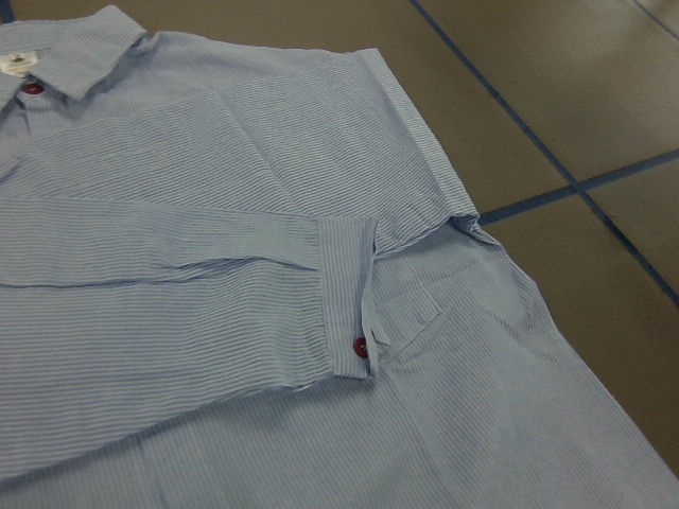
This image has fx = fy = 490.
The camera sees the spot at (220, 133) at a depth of 38 cm.
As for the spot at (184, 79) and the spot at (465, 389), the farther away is the spot at (184, 79).
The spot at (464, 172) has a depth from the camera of 42 cm.
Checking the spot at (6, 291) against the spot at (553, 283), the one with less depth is the spot at (6, 291).
